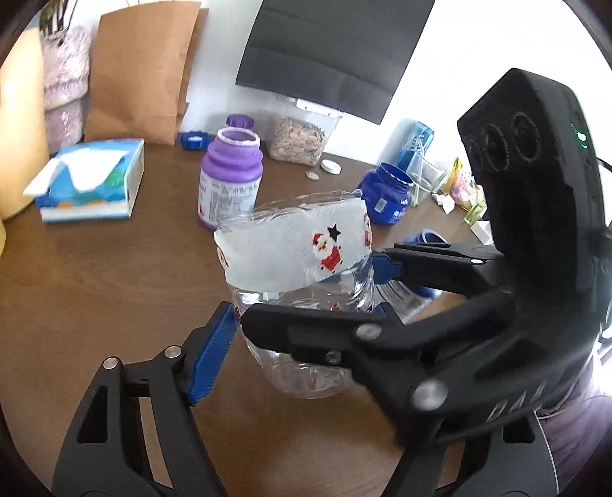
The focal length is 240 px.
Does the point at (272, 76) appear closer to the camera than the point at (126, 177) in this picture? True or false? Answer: false
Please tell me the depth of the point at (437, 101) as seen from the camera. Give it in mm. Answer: 465 mm
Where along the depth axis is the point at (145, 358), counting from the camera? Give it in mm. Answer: 128 mm
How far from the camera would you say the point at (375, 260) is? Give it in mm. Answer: 135 mm
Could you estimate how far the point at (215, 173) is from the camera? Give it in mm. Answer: 195 mm
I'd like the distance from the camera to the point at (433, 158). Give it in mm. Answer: 609 mm
